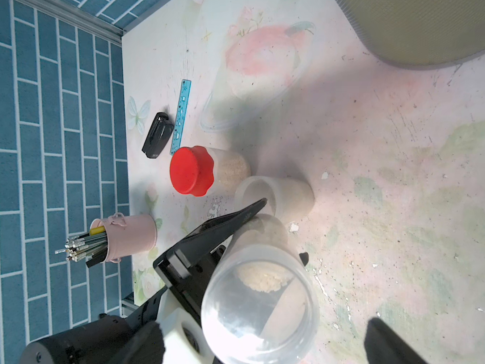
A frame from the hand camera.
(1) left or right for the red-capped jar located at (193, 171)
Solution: Left.
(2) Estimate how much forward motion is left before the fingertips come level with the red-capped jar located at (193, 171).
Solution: ~10.3 inches.
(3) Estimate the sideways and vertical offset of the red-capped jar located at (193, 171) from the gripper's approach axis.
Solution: Left by 3.7 inches, down by 1.8 inches.
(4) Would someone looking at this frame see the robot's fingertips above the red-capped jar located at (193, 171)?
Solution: No.
